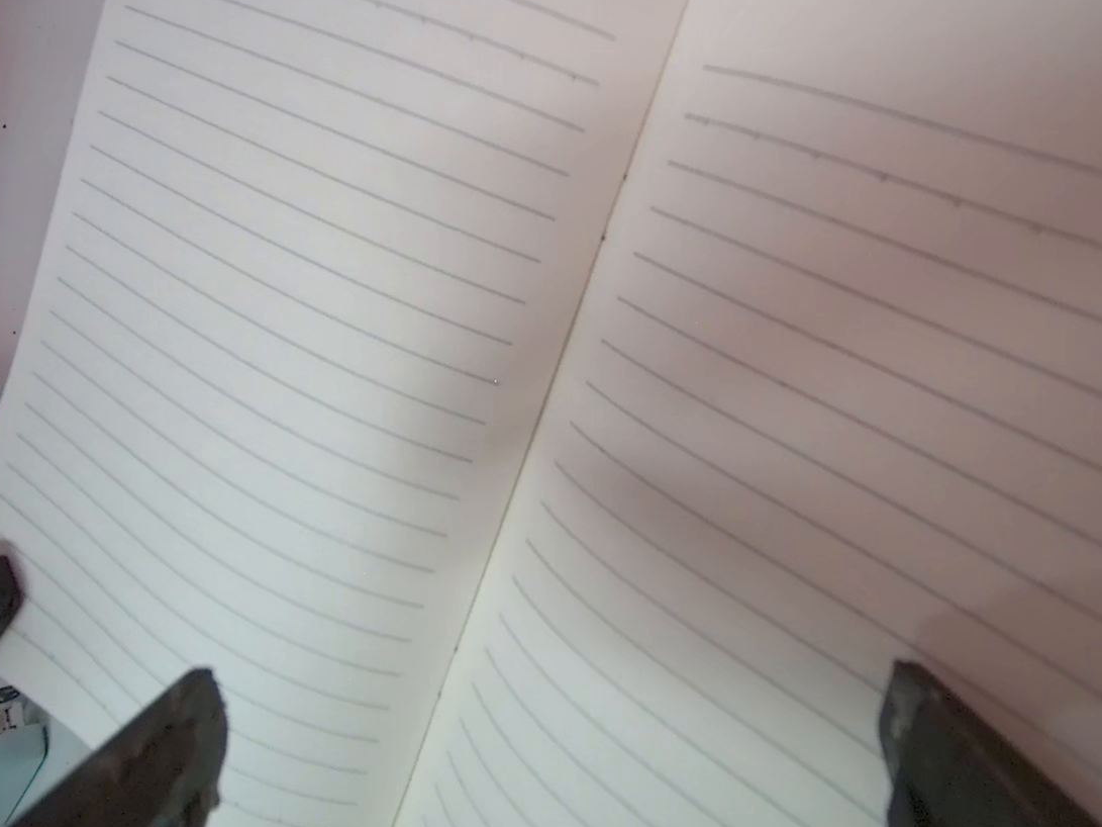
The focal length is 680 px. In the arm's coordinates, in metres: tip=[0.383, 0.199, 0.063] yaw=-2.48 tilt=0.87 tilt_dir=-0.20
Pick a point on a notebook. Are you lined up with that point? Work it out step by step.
Notebook: at (808, 208)
Spot straight below the gripper: (692, 644)
Offset right in the picture ≈ 0.028 m
Offset up in the picture ≈ 0.069 m
Picture right, in the arm's axes = (cos(yaw), sin(yaw)) = (cos(-2.48), sin(-2.48)) = (-0.789, -0.614)
Picture up, in the arm's axes = (-sin(yaw), cos(yaw)) = (0.614, -0.789)
Move = offset right × picture right + offset up × picture up = 0.028 × (-0.789, -0.614) + 0.069 × (0.614, -0.789) = (0.020, -0.072) m
Target = tip + move = (0.383, 0.199) + (0.020, -0.072) = (0.403, 0.127) m
Distance to move = √(0.020² + (-0.072)²) = 0.075 m
Lined up (within 0.02 m)? 0.075 ≥ 0.02, so no
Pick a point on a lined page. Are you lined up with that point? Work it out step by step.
Lined page: at (384, 35)
Spot straight below the gripper: (692, 644)
Offset right in the picture ≈ -0.046 m
Offset up in the picture ≈ 0.109 m
Picture right, in the arm's axes = (cos(yaw), sin(yaw)) = (cos(-2.48), sin(-2.48)) = (-0.789, -0.614)
Picture up, in the arm's axes = (-sin(yaw), cos(yaw)) = (0.614, -0.789)
Move = offset right × picture right + offset up × picture up = -0.046 × (-0.789, -0.614) + 0.109 × (0.614, -0.789) = (0.103, -0.058) m
Target = tip + move = (0.383, 0.199) + (0.103, -0.058) = (0.486, 0.141) m
Distance to move = √(0.103² + (-0.058)²) = 0.118 m
Lined up (within 0.02 m)? 0.118 ≥ 0.02, so no
